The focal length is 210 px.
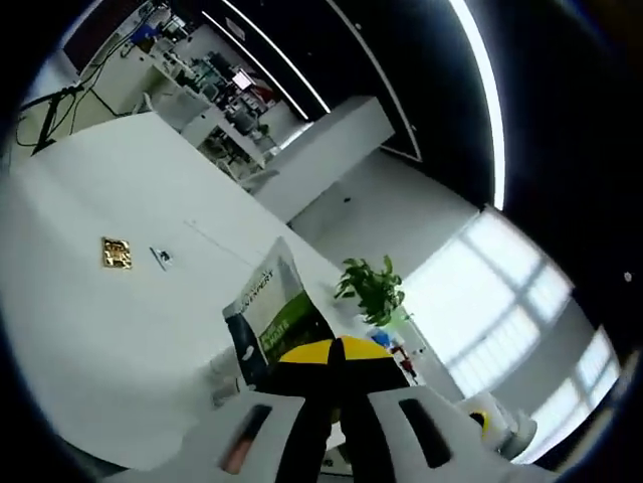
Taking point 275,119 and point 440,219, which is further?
point 275,119

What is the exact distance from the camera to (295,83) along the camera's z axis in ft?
14.736

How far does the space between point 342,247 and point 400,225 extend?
0.938m

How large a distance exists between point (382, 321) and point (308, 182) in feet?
8.271

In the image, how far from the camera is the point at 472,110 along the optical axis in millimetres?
1663

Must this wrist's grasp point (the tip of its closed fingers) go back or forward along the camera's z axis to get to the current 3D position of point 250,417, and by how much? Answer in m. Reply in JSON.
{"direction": "back", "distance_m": 0.079}

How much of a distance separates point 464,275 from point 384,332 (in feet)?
5.246

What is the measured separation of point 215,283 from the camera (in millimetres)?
452

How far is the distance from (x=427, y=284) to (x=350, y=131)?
2375mm

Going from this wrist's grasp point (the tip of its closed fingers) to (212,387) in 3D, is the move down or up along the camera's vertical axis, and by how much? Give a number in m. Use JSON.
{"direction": "down", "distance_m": 0.188}

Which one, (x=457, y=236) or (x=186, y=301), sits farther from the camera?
(x=457, y=236)

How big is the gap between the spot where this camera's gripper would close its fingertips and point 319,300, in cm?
84.4

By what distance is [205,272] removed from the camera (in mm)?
444

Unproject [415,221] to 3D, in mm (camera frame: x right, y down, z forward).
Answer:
(1270, -278, 2827)

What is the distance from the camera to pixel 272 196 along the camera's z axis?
10.018 ft

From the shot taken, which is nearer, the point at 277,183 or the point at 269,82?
the point at 277,183

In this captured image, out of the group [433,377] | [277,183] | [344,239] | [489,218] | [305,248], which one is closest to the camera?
[305,248]

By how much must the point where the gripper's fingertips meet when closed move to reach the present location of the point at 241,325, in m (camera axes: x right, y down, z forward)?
(-0.074, 0.026, 0.047)

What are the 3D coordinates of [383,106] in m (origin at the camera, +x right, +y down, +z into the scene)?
(0.922, -2.171, 2.835)

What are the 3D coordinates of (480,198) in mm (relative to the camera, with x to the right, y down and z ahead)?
(2212, -609, 2408)

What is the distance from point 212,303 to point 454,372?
2370 millimetres

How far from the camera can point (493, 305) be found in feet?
5.663

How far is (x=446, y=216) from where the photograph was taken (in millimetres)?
2592

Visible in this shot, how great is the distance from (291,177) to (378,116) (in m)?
1.660

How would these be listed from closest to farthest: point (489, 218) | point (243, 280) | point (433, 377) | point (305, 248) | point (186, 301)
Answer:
point (186, 301)
point (243, 280)
point (305, 248)
point (433, 377)
point (489, 218)

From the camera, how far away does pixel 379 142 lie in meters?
3.093

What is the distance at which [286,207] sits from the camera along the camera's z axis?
3242 mm
